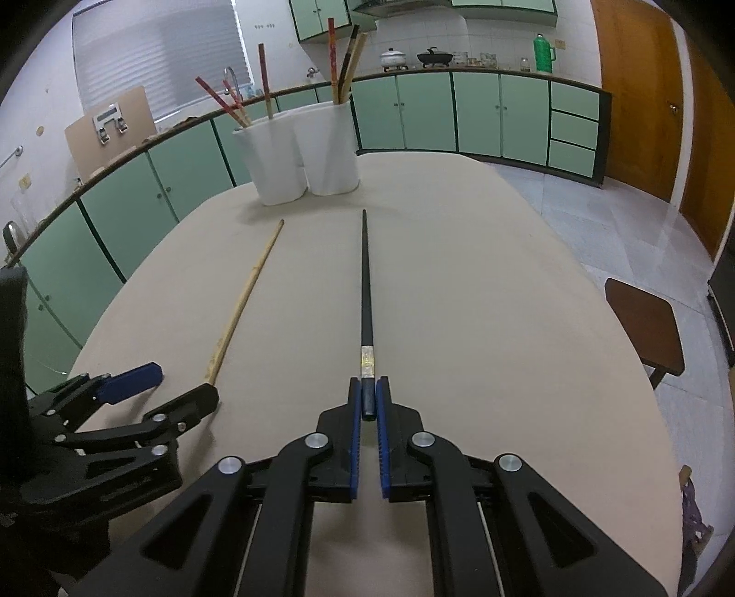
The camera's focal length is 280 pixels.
what is distance of the spot at pixel <285, 372> to the camera
(in metres) Just the number. -> 0.15
depth of the spot at pixel <559, 487>
(in metres) Just the number. -> 0.08
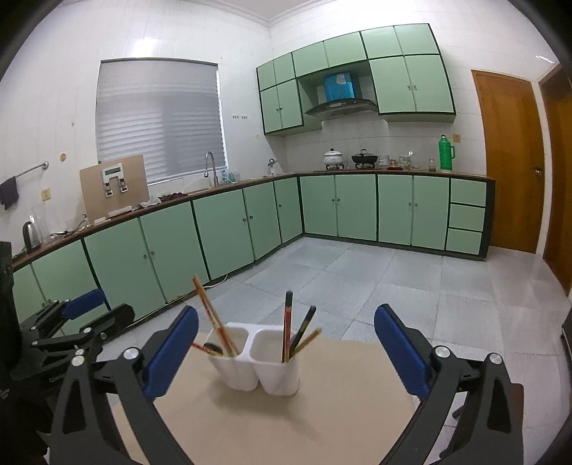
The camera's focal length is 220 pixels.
what is distance of the spot at pixel <363, 191> to the camera
(in metres) Just the number. -> 2.03
depth of the spot at pixel <190, 196>
(in metres) Just the number. -> 1.49
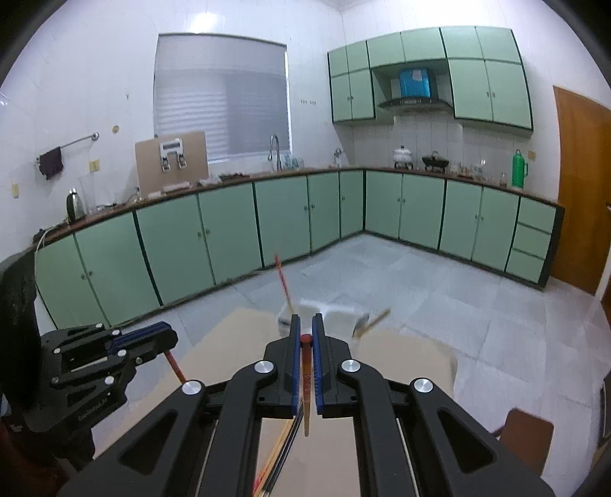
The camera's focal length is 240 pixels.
what is distance of the spot at pixel <410, 143> to the camera
(in metres) Just the number. -> 2.33
depth of the spot at pixel <335, 132>
(in metres) Just the number. -> 2.64
